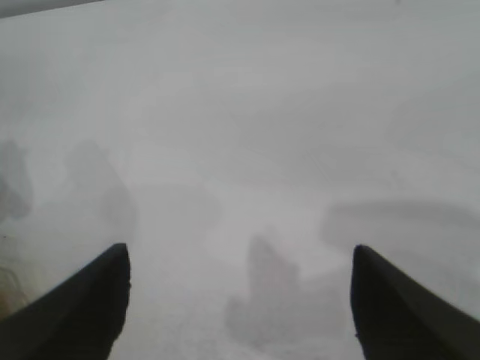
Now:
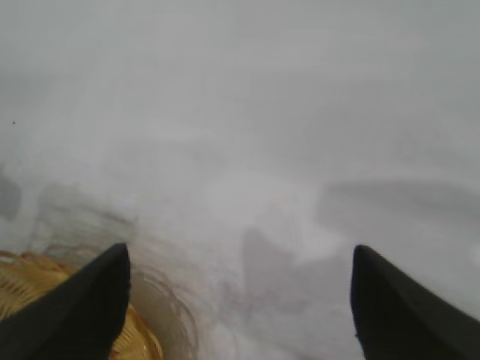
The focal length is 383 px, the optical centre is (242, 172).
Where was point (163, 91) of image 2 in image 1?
[140, 156]
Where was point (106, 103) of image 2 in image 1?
[87, 173]
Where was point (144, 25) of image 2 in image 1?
[117, 97]
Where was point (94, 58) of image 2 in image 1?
[72, 131]
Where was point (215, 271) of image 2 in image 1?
[204, 328]
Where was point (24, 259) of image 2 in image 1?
out of view
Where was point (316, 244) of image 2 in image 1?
[298, 289]
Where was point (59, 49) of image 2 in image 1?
[39, 127]
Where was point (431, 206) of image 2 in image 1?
[399, 240]
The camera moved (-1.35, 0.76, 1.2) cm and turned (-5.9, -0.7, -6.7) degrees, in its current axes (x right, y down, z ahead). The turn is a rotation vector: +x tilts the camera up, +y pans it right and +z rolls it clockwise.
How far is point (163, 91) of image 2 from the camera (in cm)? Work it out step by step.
Same point in image 1: (140, 156)
Lens distortion: small
Without the rotation = (140, 156) rotated by (5.9, 0.7, 6.7) degrees = (149, 105)
Parallax in x = 149 - 163 = -14 px
Pixels from centre = 149 - 242 = -93 px
Depth = (focal length * move right - pixels from centre * move ahead) / parallax = (383 * (-1.35) - (-93) * 1.2) / (-14) = (-517.05 - (-111.6)) / (-14) = -405.45 / (-14) = 29.0 cm
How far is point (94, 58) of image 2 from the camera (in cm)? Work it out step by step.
Same point in image 1: (72, 131)
Lens distortion: small
Without the rotation = (72, 131) rotated by (5.9, 0.7, 6.7) degrees = (83, 71)
Parallax in y = 71 - 58 = 13 px
Pixels from centre = 71 - 172 = -101 px
Depth = (focal length * move down - pixels from centre * move ahead) / parallax = (383 * 0.76 - (-101) * 1.2) / 13 = (291.08 - (-121.2)) / 13 = 412.28 / 13 = 31.7 cm
